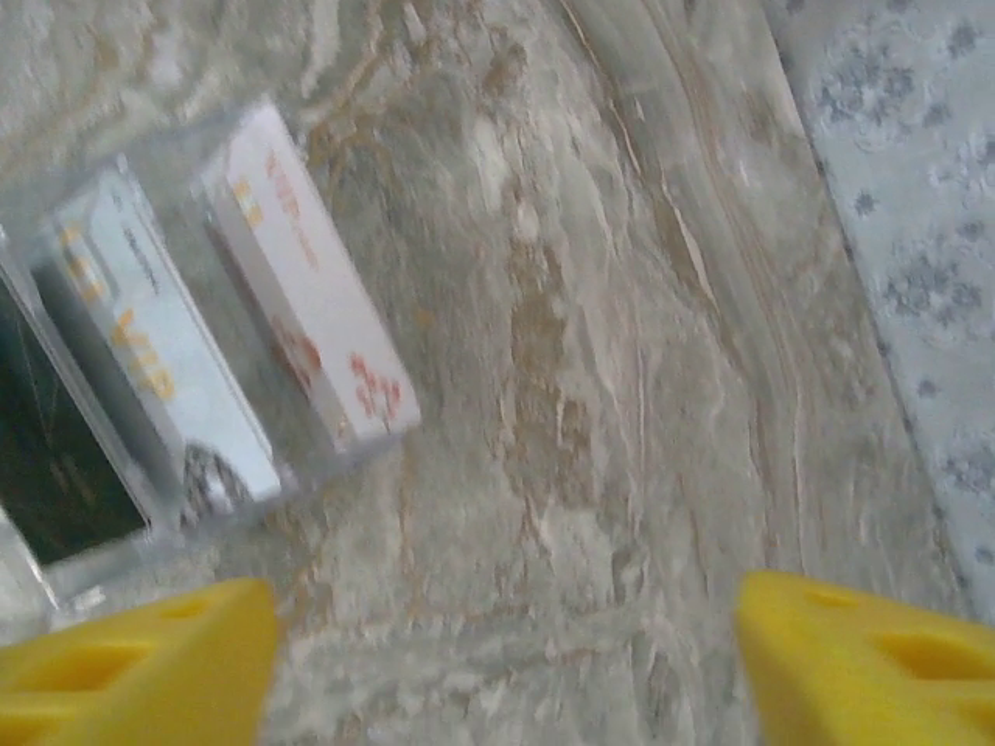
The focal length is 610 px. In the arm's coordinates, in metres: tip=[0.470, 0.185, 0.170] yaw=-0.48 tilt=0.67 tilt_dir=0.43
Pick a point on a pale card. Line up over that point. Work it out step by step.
Pale card: at (148, 336)
Where the gripper would land: (330, 497)
Error right in the picture ≈ -0.058 m
Error up in the picture ≈ 0.053 m
Picture right, in the arm's axes = (cos(yaw), sin(yaw)) = (cos(-0.48), sin(-0.48)) = (0.887, -0.462)
Picture up, in the arm's axes = (-sin(yaw), cos(yaw)) = (0.462, 0.887)
Move = error right * picture right + error up * picture up = -0.058 * (0.887, -0.462) + 0.053 * (0.462, 0.887) = (-0.027, 0.074) m
New position = tip + move = (0.470, 0.185) + (-0.027, 0.074) = (0.443, 0.259) m
Length of the move = sqrt((-0.027)^2 + 0.074^2) = 0.079 m
Lined up to begin with (within 0.02 m)? 0.079 >= 0.02, so no
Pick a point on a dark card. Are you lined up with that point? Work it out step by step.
Dark card: at (47, 445)
Where the gripper would land: (330, 497)
Error right in the picture ≈ -0.083 m
Error up in the picture ≈ 0.023 m
Picture right, in the arm's axes = (cos(yaw), sin(yaw)) = (cos(-0.48), sin(-0.48)) = (0.887, -0.462)
Picture up, in the arm's axes = (-sin(yaw), cos(yaw)) = (0.462, 0.887)
Move = error right * picture right + error up * picture up = -0.083 * (0.887, -0.462) + 0.023 * (0.462, 0.887) = (-0.063, 0.059) m
New position = tip + move = (0.470, 0.185) + (-0.063, 0.059) = (0.407, 0.244) m
Length of the move = sqrt((-0.063)^2 + 0.059^2) = 0.086 m
Lined up (within 0.02 m)? 0.086 >= 0.02, so no
